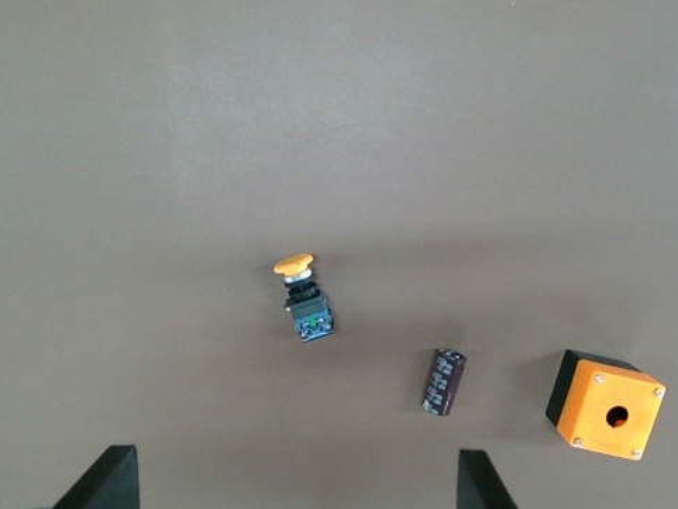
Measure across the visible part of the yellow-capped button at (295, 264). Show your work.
Physical span ~ 3.6 cm
Opposite edges: (275, 272), (311, 259)
Span in the image = sqrt((311 - 275)**2 + (272 - 259)**2) = 38 px
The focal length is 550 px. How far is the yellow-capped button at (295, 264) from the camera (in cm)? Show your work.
Depth = focal length * physical span / span in the image = 550 * 3.6 / 38 = 52.1 cm
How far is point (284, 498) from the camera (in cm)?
58.7
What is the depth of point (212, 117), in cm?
51.5
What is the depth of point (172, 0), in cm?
49.6
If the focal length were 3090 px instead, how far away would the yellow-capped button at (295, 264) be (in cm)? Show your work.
Depth = focal length * physical span / span in the image = 3090 * 3.6 / 38 = 292.7 cm
